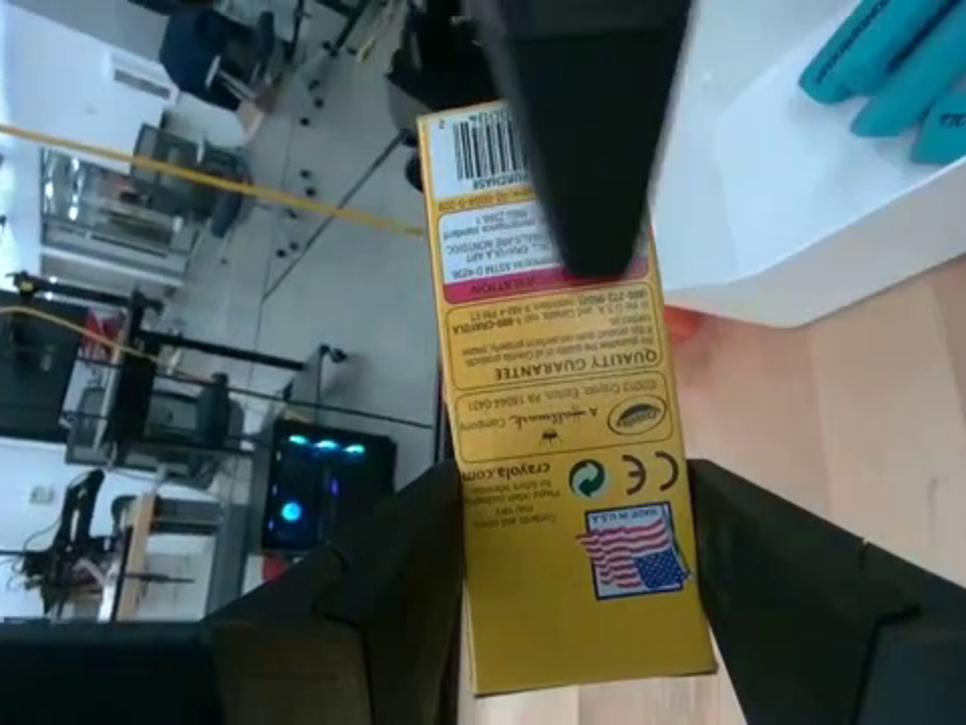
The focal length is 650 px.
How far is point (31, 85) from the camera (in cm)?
411.0
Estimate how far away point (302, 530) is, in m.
2.31
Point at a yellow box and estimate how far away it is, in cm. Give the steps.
Location: (586, 615)
Edge pixels: (447, 404), (673, 380)
Span in the image = sqrt((673 - 447)**2 + (404 - 380)**2) = 227 px
Real span ~ 3.5 cm
Distance from the camera = focal length * real span / span in the image = 650 * 3.5 / 227 = 10.0 cm
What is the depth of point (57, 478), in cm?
330.4
